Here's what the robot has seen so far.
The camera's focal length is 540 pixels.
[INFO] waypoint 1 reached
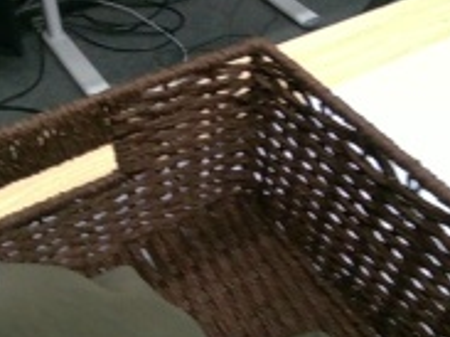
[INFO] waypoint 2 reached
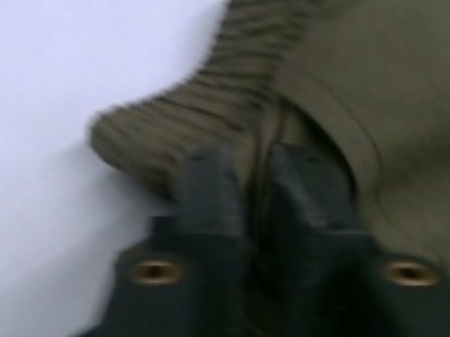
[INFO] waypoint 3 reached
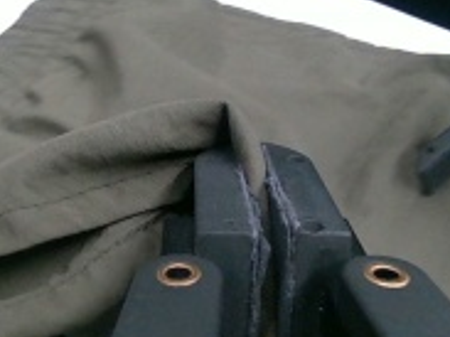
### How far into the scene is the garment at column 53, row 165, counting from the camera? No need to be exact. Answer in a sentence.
The scene depth at the garment at column 53, row 165 is 14 cm.

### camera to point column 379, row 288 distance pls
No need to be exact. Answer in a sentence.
Looking through the camera, point column 379, row 288 is about 7 cm away.

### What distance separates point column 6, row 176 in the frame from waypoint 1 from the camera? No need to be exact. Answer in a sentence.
Point column 6, row 176 in the frame from waypoint 1 has a depth from the camera of 23 cm.

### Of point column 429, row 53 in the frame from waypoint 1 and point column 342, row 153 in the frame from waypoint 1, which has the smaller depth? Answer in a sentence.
For point column 429, row 53 in the frame from waypoint 1 versus point column 342, row 153 in the frame from waypoint 1, closer to the camera is point column 342, row 153 in the frame from waypoint 1.

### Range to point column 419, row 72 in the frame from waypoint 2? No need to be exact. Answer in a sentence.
Point column 419, row 72 in the frame from waypoint 2 has a depth from the camera of 12 cm.

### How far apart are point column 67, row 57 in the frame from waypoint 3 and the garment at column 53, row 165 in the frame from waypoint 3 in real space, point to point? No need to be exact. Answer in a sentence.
The vector from point column 67, row 57 in the frame from waypoint 3 to the garment at column 53, row 165 in the frame from waypoint 3 has a length of 16 cm.

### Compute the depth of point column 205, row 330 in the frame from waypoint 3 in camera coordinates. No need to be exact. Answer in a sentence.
Along the camera's viewing axis, point column 205, row 330 in the frame from waypoint 3 is 6 cm out.

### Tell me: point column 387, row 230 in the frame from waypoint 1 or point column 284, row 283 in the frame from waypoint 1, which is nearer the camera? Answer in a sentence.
Of the two, point column 387, row 230 in the frame from waypoint 1 and point column 284, row 283 in the frame from waypoint 1, the one nearest the camera is point column 387, row 230 in the frame from waypoint 1.

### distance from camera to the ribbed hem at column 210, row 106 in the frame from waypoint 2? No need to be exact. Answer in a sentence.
The ribbed hem at column 210, row 106 in the frame from waypoint 2 sits 15 cm from the camera.

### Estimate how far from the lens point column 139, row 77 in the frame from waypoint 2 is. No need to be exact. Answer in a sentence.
The camera sees point column 139, row 77 in the frame from waypoint 2 at a depth of 19 cm.

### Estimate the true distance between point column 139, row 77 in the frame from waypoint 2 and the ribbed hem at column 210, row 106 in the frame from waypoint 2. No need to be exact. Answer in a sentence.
The ribbed hem at column 210, row 106 in the frame from waypoint 2 lies at a distance from point column 139, row 77 in the frame from waypoint 2 of about 5 cm.

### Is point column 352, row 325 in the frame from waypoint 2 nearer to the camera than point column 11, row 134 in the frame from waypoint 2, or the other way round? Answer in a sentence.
Of point column 11, row 134 in the frame from waypoint 2 and point column 352, row 325 in the frame from waypoint 2, the shallower in depth is point column 352, row 325 in the frame from waypoint 2.

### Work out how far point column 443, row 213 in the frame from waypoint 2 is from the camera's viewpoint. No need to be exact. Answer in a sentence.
From where the picture was taken, point column 443, row 213 in the frame from waypoint 2 is about 13 cm away.

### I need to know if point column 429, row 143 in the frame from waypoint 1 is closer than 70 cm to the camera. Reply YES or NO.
YES.

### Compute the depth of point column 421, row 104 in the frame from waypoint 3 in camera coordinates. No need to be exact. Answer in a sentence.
Point column 421, row 104 in the frame from waypoint 3 is at a depth of 31 cm.

